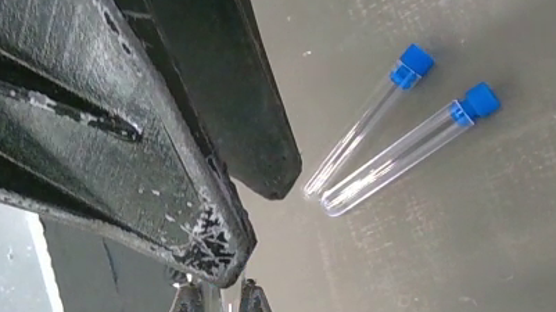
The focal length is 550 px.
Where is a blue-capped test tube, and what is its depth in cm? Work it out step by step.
Pixel: (415, 61)
Edge pixels: (306, 197), (425, 50)
Size in pixels = sqrt((425 - 306)^2 + (197 - 50)^2) = 189 px
Physical size ≈ 8.5 cm
Distance from the camera = focal length * physical size / size in pixels = 550 * 8.5 / 189 = 24.7 cm
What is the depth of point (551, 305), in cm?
21.4
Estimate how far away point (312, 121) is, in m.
0.266
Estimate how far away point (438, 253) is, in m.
0.237
